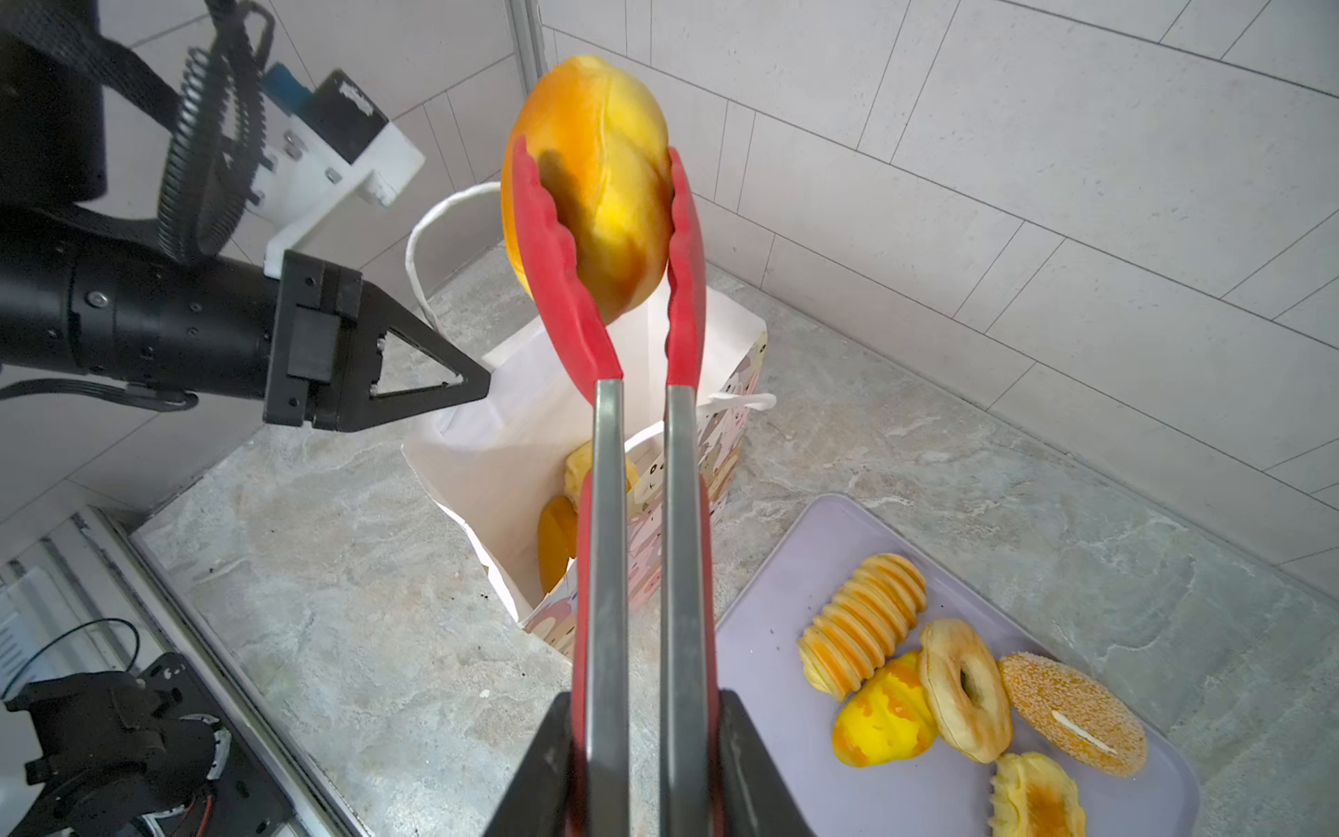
Suppose the planner flips the frame vertically. Which side, right or left, holds the lilac tray @ 927,794?
Answer:
right
Right or left: which direction should I push the lilac tray @ 927,794 to widen its gap from the photo's centre line?
Answer:
right
